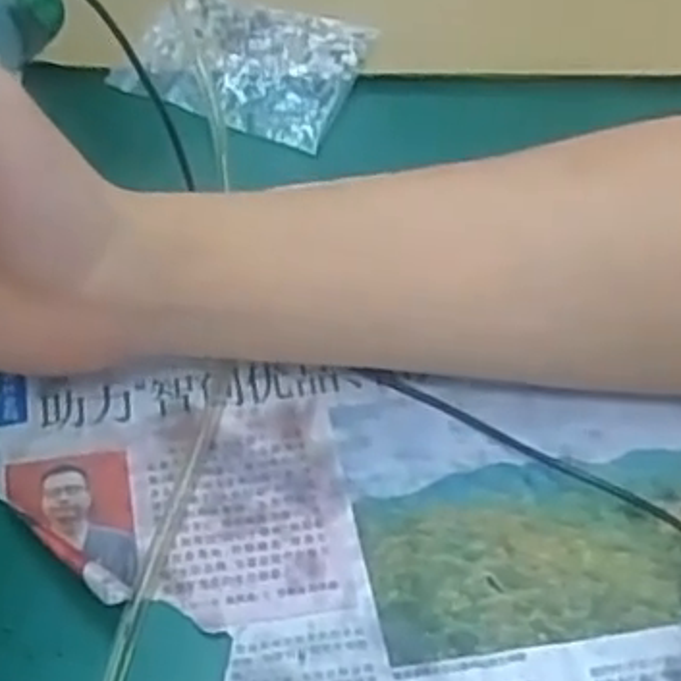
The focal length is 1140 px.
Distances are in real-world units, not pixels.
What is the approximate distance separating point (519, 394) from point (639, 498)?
0.052m

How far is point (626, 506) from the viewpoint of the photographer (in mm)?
366

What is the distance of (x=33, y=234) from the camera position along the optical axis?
1.114 ft

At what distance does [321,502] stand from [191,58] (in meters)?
0.214

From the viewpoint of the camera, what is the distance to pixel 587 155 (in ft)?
1.211

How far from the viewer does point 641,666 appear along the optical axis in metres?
0.336

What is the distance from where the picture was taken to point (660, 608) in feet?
1.135

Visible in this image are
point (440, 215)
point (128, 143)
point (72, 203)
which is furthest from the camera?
point (128, 143)

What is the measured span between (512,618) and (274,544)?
0.244 feet

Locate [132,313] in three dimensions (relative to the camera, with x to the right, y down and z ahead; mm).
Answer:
(-66, -9, 357)

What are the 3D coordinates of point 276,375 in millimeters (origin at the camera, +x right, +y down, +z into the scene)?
(-22, 12, 392)

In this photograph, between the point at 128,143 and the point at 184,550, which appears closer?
the point at 184,550

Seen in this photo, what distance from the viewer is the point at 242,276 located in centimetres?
35.8

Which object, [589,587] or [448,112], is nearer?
[589,587]

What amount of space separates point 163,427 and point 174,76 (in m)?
0.174

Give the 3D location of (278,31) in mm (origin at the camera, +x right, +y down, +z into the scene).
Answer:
(-27, -132, 496)

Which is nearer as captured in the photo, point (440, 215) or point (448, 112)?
point (440, 215)

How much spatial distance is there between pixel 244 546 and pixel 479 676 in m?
0.080

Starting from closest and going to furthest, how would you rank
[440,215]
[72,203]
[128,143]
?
1. [72,203]
2. [440,215]
3. [128,143]

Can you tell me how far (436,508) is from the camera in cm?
36.4

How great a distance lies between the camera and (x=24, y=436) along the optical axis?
373mm

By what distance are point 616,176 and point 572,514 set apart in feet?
0.343

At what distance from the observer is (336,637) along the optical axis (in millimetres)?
336
